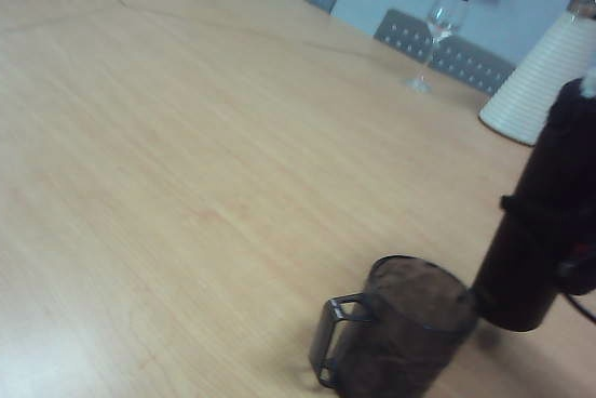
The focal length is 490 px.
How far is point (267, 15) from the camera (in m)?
1.243
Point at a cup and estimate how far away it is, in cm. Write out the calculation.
Location: (393, 375)
Endpoints: (340, 396), (436, 265)
Apparent size = sqrt((436 - 340)**2 + (396 - 265)**2) = 162 px
Real size ~ 11.9 cm
Depth = focal length * real size / apparent size = 490 * 11.9 / 162 = 36.0 cm
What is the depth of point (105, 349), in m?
0.347
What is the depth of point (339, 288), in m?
0.467
